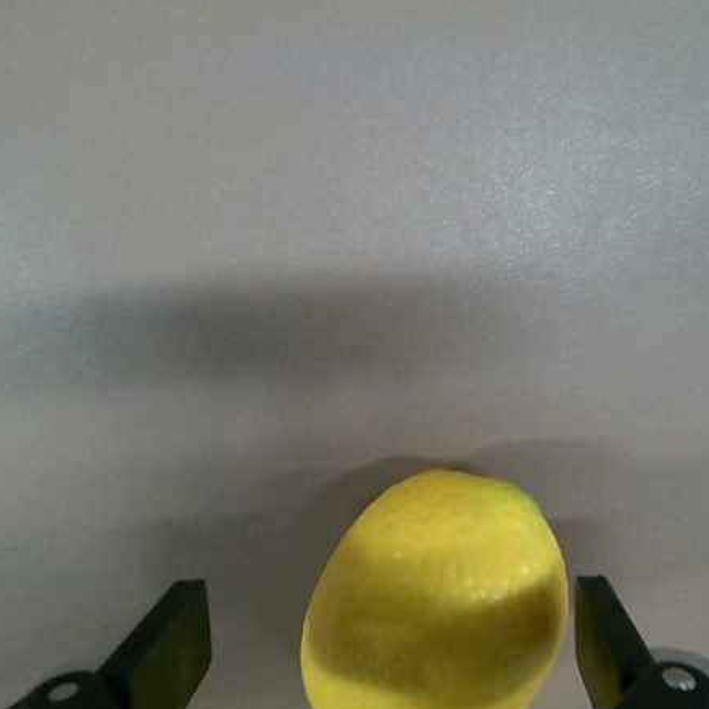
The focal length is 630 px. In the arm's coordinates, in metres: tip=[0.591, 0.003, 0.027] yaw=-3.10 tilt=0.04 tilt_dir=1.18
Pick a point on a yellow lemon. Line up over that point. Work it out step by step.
Yellow lemon: at (440, 608)
Spot straight below the gripper: (393, 587)
Gap right in the picture ≈ 0.012 m
Gap up in the picture ≈ 0.008 m (measured parallel to the ground, though from here the point appears below the landing spot)
Picture right, in the arm's axes = (cos(yaw), sin(yaw)) = (cos(-3.10), sin(-3.10)) = (-0.999, -0.042)
Picture up, in the arm's axes = (-sin(yaw), cos(yaw)) = (0.042, -0.999)
Move = gap right · picture right + gap up · picture up = 0.012 · (-0.999, -0.042) + 0.008 · (0.042, -0.999) = (-0.012, -0.008) m
Target = tip + move = (0.591, 0.003) + (-0.012, -0.008) = (0.579, -0.005) m
Length of the move = √((-0.012)² + (-0.008)²) = 0.014 m
Already lined up (within 0.02 m)? 0.014 < 0.02, so yes
